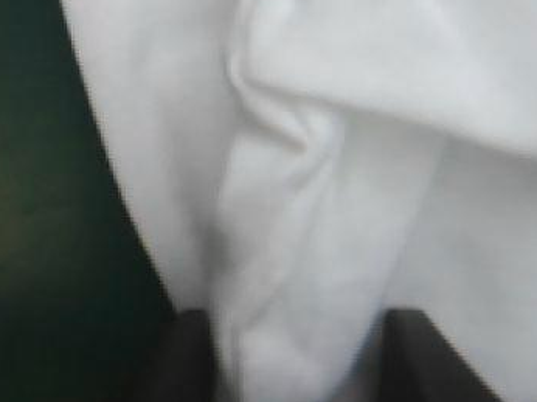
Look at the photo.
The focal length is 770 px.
Figure out whether the cloth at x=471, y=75 lies left or right of the hand.
Right, no doubt.
Looking through the gripper camera, what's the vertical distance between the gripper's aim line and the cloth?
Looks like 4.8 cm up.
Say the depth of the cloth.
Estimated at 9.4 cm.
